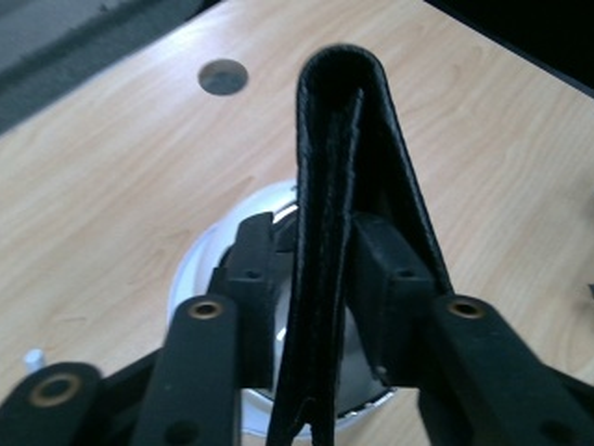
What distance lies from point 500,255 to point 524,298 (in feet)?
0.120

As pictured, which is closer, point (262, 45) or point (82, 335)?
point (82, 335)

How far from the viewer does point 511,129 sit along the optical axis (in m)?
0.397

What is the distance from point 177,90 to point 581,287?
1.265ft

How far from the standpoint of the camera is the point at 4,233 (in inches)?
11.84

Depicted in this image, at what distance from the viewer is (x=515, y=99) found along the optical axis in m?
0.414

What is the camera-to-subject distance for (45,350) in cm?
26.8

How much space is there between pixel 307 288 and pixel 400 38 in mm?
425

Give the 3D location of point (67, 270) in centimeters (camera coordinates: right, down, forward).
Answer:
(-17.4, 3.6, 29.3)

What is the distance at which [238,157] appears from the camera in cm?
35.2

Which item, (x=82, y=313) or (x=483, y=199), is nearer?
(x=82, y=313)

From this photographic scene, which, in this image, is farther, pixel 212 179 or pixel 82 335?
pixel 212 179

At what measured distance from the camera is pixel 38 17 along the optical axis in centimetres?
114.7

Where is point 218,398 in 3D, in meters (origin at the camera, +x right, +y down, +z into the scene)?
(-0.011, 0.024, 0.054)

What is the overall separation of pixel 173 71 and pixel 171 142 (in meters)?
0.085

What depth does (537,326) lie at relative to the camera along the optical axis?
31.2 cm

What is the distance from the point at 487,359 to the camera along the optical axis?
6.2cm

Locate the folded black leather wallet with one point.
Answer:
[336, 214]
